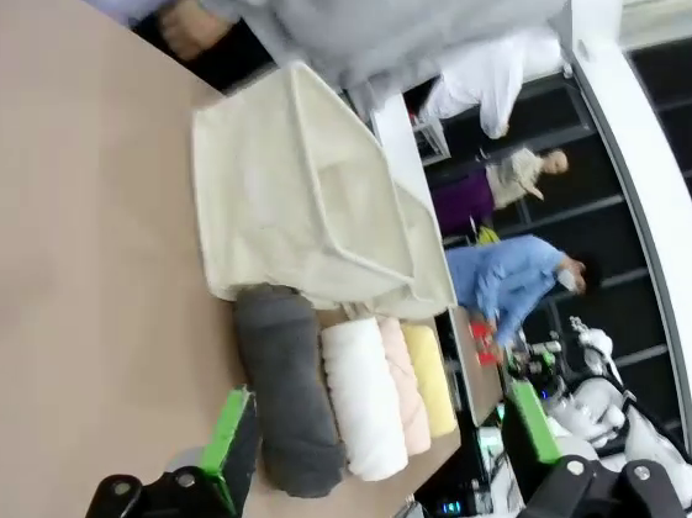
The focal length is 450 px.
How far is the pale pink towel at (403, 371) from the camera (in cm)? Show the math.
True span: about 21.5 cm
Endpoints: (391, 318), (421, 452)
Apparent span = sqrt((421 - 391)^2 + (452 - 318)^2) = 137 px
Distance = focal length * true span / apparent span = 450 * 21.5 / 137 = 70.6 cm
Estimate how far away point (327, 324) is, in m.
0.628
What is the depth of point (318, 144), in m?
0.598
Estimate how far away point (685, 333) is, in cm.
341.1
